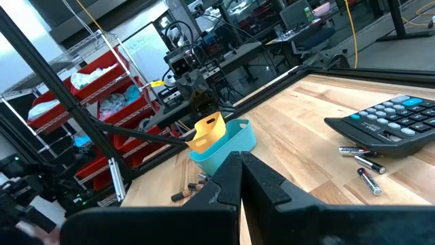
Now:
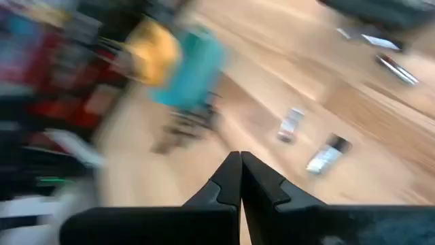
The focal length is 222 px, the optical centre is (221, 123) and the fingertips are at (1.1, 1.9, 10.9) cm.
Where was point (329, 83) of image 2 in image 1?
[321, 181]
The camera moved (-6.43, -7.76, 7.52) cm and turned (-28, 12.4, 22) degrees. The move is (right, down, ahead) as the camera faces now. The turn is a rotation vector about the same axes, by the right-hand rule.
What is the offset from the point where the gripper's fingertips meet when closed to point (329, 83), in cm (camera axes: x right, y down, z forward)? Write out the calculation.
Same point in image 1: (321, 181)
Lens distortion: small
Corrected for the turn = (321, 181) rotated by (28, -12.4, -22) degrees = (263, 41)
Disparity in x = 263 - 329 = -66 px
Pixels from centre = 263 - 221 = 42 px
Depth = (focal length * move right - pixels from centre * move ahead) / disparity = (222 * (-6.43) - 42 * 7.52) / (-66) = (-1427.46 - 315.84) / (-66) = -1743.3 / (-66) = 26.4 cm
Right of the camera = (x - centre x) * depth / focal length = (329 - 221) * 26.4 / 222 = 12.8 cm
Down from the camera = (y - centre y) * depth / focal length = (83 - 123) * 26.4 / 222 = -4.8 cm
From the fingertips = (right, down, depth) - fingertips = (12.8, -4.8, 26.4) - (1.1, 1.9, 10.9) = (11.7, -6.7, 15.5) cm
Is that point where the fingertips would close? no
